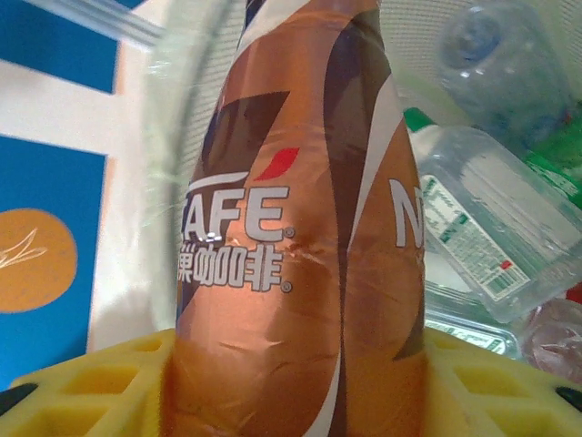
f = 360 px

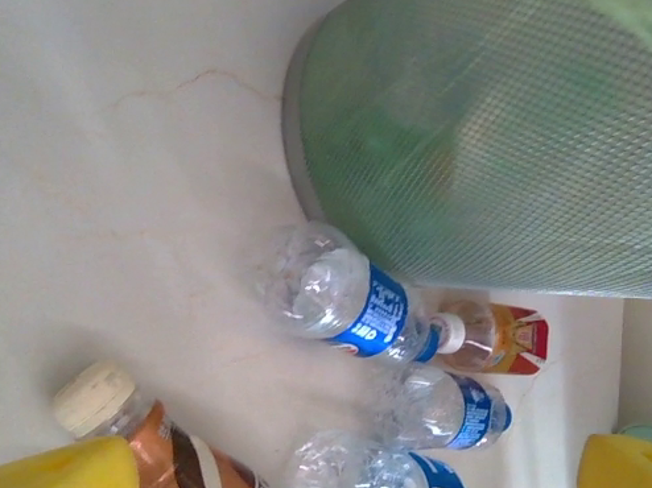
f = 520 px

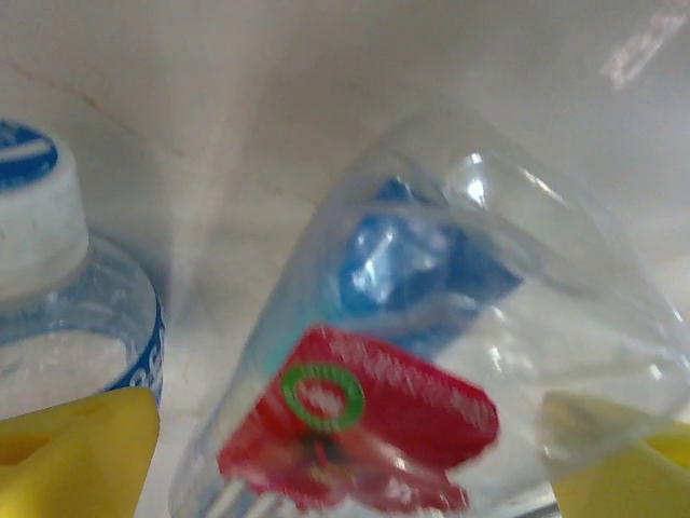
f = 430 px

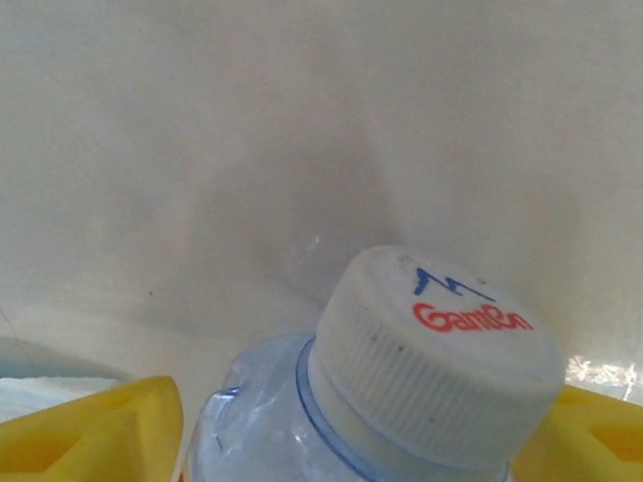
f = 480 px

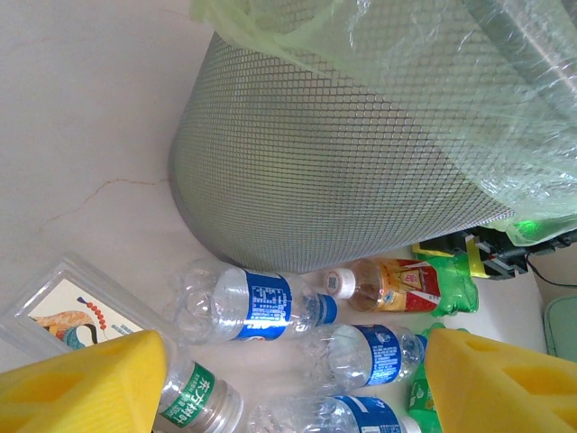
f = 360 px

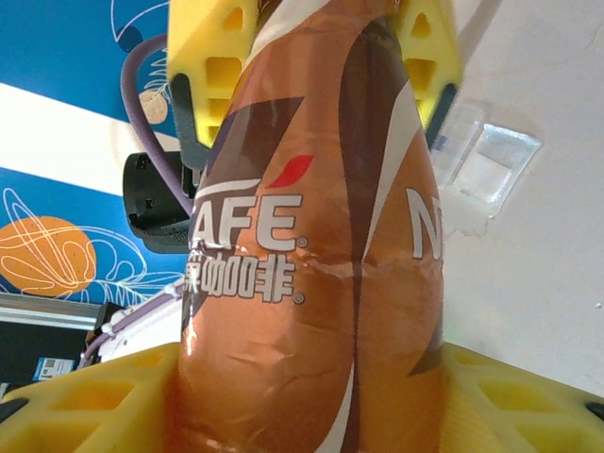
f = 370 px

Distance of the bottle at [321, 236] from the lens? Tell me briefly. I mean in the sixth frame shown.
The depth of the bottle at [321, 236] is 0.066 m.
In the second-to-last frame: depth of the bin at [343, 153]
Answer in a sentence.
The camera is separated from the bin at [343, 153] by 0.166 m.
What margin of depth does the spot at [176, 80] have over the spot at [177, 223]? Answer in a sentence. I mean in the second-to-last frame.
Relative to the spot at [177, 223], the spot at [176, 80] is further back by 0.054 m.
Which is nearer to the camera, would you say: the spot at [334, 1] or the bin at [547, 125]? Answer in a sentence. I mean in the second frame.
Comparing how far the spot at [334, 1] and the bin at [547, 125] are from the camera, the nearer is the bin at [547, 125].
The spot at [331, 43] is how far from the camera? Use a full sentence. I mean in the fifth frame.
The distance from the camera to the spot at [331, 43] comes out to 0.123 m.
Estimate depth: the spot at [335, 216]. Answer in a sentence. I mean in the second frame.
The spot at [335, 216] has a depth from the camera of 0.325 m.
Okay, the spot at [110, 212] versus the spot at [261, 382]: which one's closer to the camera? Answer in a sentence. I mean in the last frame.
Between the spot at [110, 212] and the spot at [261, 382], the one that comes first in depth is the spot at [261, 382].
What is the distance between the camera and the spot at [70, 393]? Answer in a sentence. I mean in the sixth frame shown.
Looking through the camera, the spot at [70, 393] is about 0.067 m away.
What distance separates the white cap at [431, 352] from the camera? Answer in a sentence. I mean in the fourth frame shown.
The distance between the lens and the white cap at [431, 352] is 0.059 m.
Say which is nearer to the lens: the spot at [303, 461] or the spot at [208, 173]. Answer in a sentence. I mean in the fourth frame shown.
For the spot at [303, 461] versus the spot at [208, 173], closer to the camera is the spot at [303, 461].
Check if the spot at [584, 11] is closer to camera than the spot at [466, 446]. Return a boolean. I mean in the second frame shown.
True
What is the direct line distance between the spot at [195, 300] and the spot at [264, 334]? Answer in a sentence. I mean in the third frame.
Measured point to point, the spot at [195, 300] and the spot at [264, 334] are 0.024 m apart.
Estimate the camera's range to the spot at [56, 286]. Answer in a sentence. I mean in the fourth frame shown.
Judging by eye, the spot at [56, 286] is 0.107 m from the camera.
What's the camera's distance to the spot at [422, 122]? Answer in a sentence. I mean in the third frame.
The spot at [422, 122] has a depth from the camera of 0.086 m.
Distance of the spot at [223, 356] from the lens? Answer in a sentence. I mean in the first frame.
The spot at [223, 356] has a depth from the camera of 0.063 m.
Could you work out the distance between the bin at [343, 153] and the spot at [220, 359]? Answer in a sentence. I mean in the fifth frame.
The distance separating the bin at [343, 153] and the spot at [220, 359] is roughly 0.214 m.
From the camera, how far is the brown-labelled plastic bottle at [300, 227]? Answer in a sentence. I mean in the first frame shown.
The estimated depth of the brown-labelled plastic bottle at [300, 227] from the camera is 0.063 m.
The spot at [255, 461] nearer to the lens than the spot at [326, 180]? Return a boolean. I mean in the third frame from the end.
True
